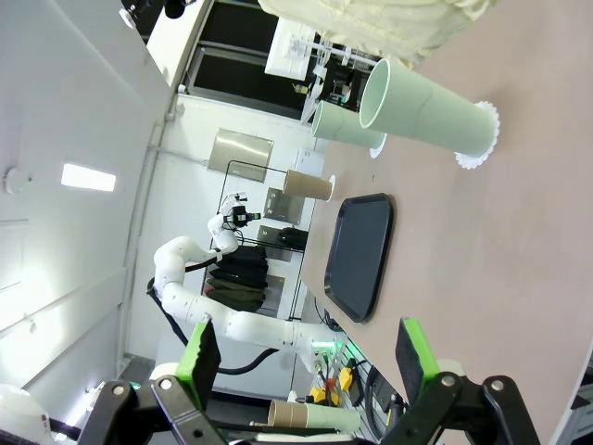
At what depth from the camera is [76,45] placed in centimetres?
171.0

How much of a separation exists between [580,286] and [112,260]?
4.082 m

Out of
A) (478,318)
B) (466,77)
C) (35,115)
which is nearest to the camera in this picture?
(478,318)

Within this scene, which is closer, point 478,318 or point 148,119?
point 478,318

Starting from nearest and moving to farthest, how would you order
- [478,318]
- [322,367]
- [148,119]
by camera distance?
[478,318], [322,367], [148,119]

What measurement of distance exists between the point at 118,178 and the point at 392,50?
3.253 metres

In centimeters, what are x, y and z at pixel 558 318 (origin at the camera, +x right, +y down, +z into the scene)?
(22.8, 7.4, 22.6)

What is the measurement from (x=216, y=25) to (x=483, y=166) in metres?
5.086

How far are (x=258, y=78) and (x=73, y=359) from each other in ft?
13.921

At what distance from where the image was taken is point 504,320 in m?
0.294

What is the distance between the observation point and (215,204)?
4421 mm

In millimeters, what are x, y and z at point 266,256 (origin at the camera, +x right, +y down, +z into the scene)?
(-446, 303, 4573)

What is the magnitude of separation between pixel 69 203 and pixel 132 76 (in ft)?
4.652

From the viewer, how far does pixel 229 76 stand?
434.5cm

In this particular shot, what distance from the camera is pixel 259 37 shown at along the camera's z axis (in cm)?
431.5

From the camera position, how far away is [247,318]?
41.91 inches

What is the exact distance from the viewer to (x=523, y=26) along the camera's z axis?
0.297 metres

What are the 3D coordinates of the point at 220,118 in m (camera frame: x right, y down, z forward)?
(-1.074, -1.597, 4.353)

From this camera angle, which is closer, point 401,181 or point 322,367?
point 401,181

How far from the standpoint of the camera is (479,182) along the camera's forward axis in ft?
1.248

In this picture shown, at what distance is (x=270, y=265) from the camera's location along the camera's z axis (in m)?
4.630

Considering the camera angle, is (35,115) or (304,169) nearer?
(35,115)

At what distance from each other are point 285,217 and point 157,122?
7.113 ft
